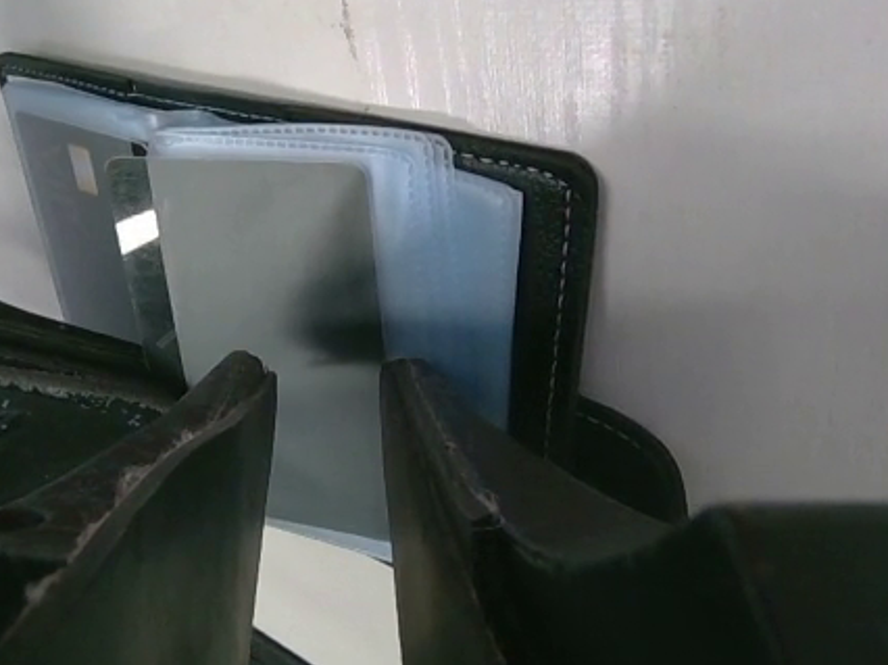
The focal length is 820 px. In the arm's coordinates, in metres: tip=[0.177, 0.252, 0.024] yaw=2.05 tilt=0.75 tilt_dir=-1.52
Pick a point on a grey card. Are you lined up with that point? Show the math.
Grey card: pixel (267, 240)
Spot straight below the gripper: (353, 351)
Error right in the picture ≈ -0.020 m
Error up in the picture ≈ 0.018 m
Picture right, in the arm's axes = (cos(yaw), sin(yaw)) = (cos(2.05), sin(2.05)) = (-0.461, 0.887)
Picture up, in the arm's axes = (-sin(yaw), cos(yaw)) = (-0.887, -0.461)
Move = error right × picture right + error up × picture up = -0.020 × (-0.461, 0.887) + 0.018 × (-0.887, -0.461) = (-0.007, -0.026) m
Goal = tip + move = (0.177, 0.252) + (-0.007, -0.026) = (0.170, 0.226) m
Length of the move = √((-0.007)² + (-0.026)²) = 0.027 m
Lined up (within 0.02 m)? 0.027 ≥ 0.02, so no
